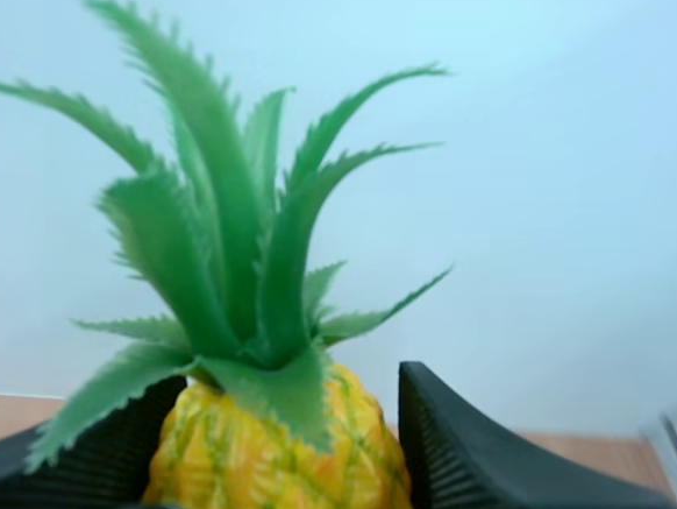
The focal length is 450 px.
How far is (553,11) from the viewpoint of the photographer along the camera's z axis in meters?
0.199

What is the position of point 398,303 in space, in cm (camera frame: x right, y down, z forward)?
(4.7, 3.8, 35.3)

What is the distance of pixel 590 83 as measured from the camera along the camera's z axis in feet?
0.723

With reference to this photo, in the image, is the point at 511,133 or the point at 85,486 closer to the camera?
the point at 85,486

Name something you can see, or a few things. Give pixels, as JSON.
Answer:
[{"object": "pineapple", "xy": [284, 464]}]

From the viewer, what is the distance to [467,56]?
21.5 cm

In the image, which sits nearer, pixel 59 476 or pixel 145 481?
pixel 59 476

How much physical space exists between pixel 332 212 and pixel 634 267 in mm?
215

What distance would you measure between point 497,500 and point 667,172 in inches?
10.58

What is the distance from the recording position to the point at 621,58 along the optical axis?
21.2 centimetres

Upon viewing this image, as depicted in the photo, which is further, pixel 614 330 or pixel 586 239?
pixel 614 330

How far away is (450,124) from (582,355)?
270 millimetres

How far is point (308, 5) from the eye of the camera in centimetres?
20.2

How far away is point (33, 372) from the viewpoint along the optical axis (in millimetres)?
479

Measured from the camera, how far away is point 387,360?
417 mm

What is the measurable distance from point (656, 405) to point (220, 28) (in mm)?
519

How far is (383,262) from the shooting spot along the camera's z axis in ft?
1.052

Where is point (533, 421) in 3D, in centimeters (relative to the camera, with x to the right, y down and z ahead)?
(21.4, 18.3, 48.8)
